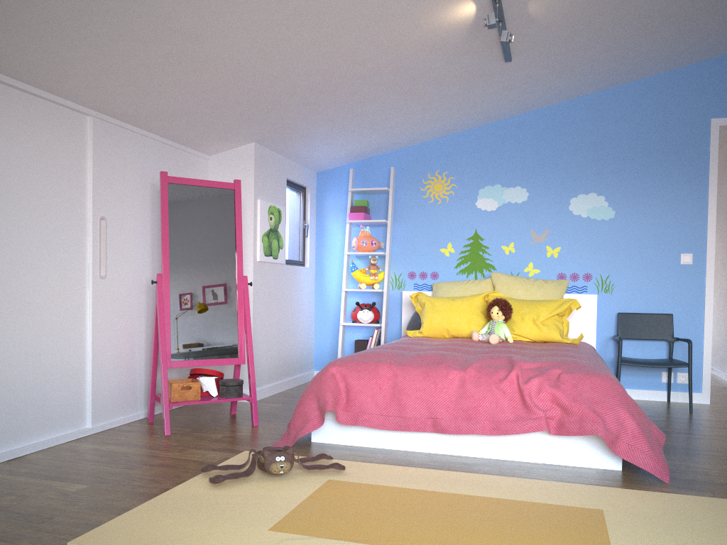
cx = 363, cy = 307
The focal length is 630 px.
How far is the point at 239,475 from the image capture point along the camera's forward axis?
262 cm

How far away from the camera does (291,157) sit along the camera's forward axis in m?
4.99

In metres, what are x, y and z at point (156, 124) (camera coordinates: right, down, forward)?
(-1.24, -1.09, 3.76)

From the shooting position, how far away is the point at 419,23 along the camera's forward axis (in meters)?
3.16

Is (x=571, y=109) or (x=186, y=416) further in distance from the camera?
(x=571, y=109)

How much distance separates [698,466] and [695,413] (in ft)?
4.93

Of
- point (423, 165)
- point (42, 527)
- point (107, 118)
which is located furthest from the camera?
point (423, 165)

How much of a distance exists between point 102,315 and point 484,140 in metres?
3.27

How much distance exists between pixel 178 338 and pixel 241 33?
170cm

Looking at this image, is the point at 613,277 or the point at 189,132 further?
the point at 613,277

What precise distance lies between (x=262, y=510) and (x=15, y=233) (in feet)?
5.90

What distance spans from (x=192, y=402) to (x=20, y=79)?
183 cm

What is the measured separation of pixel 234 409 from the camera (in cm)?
404

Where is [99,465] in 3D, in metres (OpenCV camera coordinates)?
(-1.20, 0.72, 2.85)

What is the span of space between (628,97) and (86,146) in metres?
3.89

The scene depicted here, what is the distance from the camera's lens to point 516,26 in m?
3.43

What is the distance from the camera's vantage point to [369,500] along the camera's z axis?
243 centimetres

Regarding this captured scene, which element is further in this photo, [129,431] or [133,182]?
[133,182]

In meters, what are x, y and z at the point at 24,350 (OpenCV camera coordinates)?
(-1.63, 0.21, 3.03)

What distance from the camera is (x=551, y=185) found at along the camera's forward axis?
501cm

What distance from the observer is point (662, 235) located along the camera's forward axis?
15.7 feet

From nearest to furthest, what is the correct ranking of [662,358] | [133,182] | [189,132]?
[133,182] → [189,132] → [662,358]

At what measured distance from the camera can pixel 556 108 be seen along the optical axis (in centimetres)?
499
